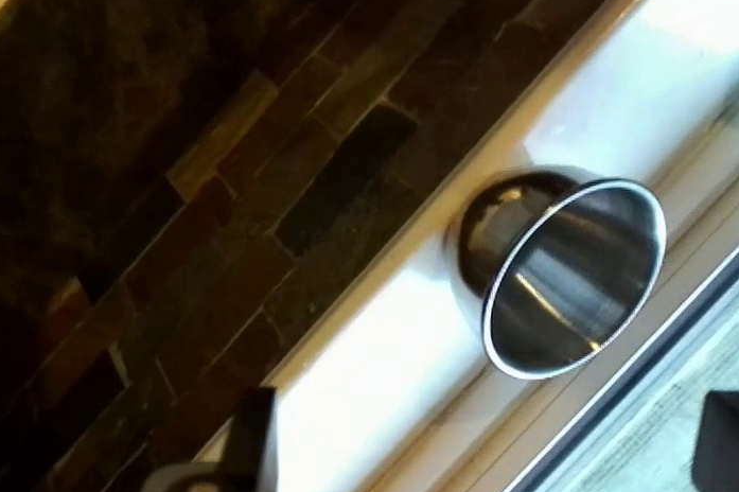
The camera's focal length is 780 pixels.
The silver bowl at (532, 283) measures three inches across.
